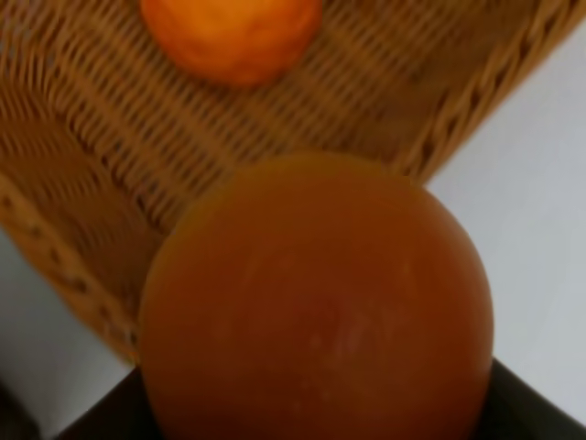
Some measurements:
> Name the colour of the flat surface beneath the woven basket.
White or light grey
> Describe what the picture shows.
A blurry close-up shows a large, smooth, reddish-orange round object held in front of a brown woven basket that has a bright orange fruit in it, on a pale surface.
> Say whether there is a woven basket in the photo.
Yes, there is a woven basket in the photo.
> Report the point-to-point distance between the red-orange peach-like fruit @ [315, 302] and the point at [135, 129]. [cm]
Somewhere around 19 cm.
